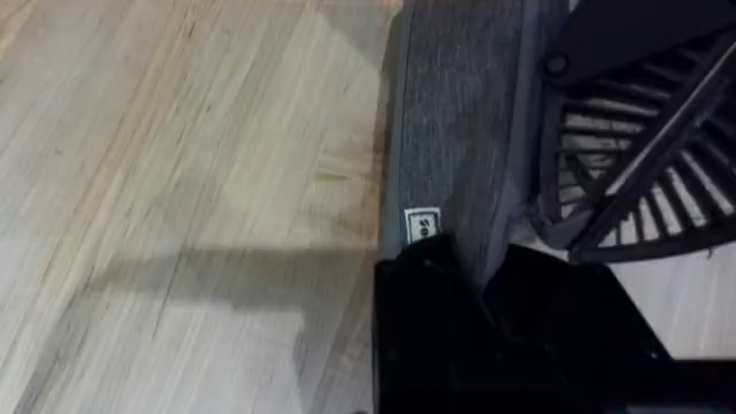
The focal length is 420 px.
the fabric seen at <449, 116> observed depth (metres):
0.193
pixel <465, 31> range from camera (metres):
0.192
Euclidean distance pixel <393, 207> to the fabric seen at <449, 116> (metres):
0.051
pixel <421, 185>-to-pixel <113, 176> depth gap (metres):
0.032
